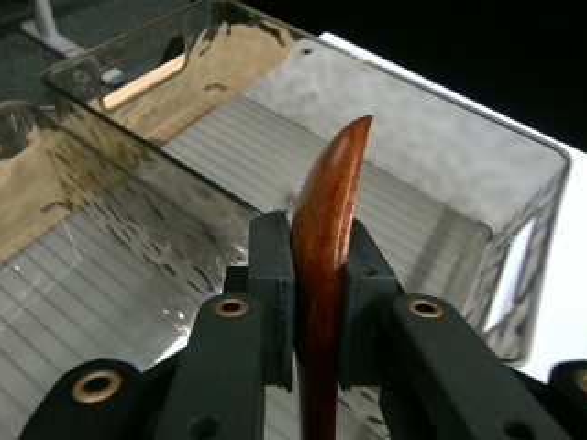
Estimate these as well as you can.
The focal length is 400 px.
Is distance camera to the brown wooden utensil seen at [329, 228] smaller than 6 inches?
Yep
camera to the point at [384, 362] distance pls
Depth: 75 millimeters.
